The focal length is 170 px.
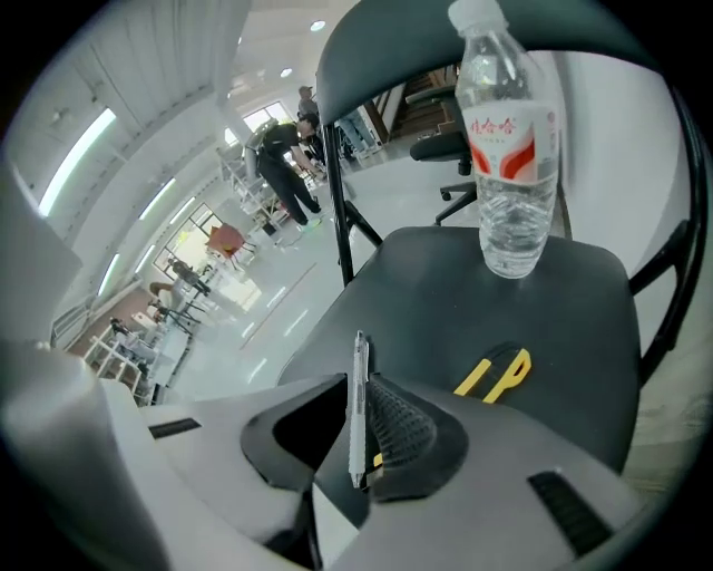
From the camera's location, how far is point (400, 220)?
1.112 meters

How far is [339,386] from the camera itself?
9.0cm

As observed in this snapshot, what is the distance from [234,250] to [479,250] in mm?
3352

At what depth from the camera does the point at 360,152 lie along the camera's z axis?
235.4 centimetres

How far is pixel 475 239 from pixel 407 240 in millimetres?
109

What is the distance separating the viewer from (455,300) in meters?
0.169

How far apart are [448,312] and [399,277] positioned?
0.087 metres

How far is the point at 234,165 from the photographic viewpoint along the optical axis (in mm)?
2058

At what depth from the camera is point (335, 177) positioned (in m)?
0.227

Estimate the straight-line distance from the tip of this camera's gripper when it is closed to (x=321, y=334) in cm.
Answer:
13.6

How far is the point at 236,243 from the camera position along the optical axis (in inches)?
99.40

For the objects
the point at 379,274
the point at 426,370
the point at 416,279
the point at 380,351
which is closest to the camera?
the point at 426,370

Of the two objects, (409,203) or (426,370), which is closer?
(426,370)

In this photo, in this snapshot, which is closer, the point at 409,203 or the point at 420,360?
the point at 420,360

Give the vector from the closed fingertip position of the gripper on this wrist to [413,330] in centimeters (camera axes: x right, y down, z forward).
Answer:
(6.9, -0.8, 6.8)

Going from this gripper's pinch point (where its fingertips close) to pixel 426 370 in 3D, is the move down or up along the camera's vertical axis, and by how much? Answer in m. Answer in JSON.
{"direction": "down", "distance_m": 0.024}

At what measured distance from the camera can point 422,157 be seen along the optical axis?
526 millimetres

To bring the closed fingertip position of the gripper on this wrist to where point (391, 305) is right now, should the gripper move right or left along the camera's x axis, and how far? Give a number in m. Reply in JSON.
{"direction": "right", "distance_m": 0.051}

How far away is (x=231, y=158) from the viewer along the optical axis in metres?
1.980

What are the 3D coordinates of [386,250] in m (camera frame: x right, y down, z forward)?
(0.050, -0.068, 0.284)

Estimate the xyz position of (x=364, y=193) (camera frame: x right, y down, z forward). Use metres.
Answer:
(0.084, -1.060, 1.703)

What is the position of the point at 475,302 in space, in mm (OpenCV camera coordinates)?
(124, 14, 155)

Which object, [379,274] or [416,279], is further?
[379,274]

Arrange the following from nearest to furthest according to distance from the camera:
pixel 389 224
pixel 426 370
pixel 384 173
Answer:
pixel 426 370 < pixel 389 224 < pixel 384 173

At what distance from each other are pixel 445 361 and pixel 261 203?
10.718ft

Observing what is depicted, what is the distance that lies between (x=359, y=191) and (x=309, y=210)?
0.633m

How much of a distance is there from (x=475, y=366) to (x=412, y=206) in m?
1.269
